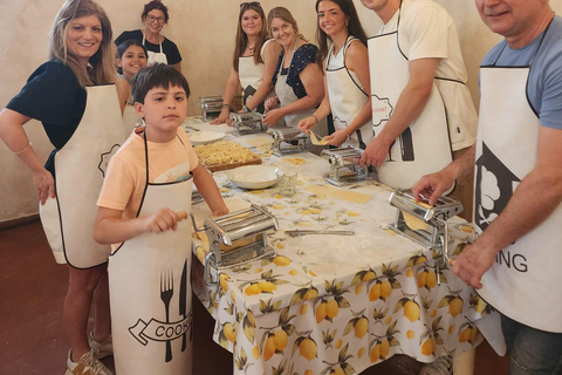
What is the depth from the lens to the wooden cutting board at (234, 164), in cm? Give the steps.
Opposite edges: (206, 168), (261, 159)
True span parallel to the image plane ~ 29.6 cm
Span in pixels = sqrt((261 - 206)**2 + (168 - 159)**2) = 56 px
Focal length ~ 430 px
Depth = focal length * true span / span in pixels = 430 * 29.6 / 56 = 227.3 cm
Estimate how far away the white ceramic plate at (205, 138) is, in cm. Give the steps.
Opposite edges: (189, 138), (225, 135)
True span parallel to the image plane ~ 25.0 cm
Span in pixels = sqrt((225 - 189)**2 + (138 - 135)**2) = 36 px
Depth = focal length * true span / span in pixels = 430 * 25.0 / 36 = 298.6 cm
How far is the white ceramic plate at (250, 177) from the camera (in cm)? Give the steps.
Opposite edges: (227, 177), (279, 174)
True span parallel to the image plane ~ 25.1 cm
Span in pixels = sqrt((279 - 227)**2 + (177 - 174)**2) = 52 px
Depth = focal length * true span / span in pixels = 430 * 25.1 / 52 = 207.6 cm
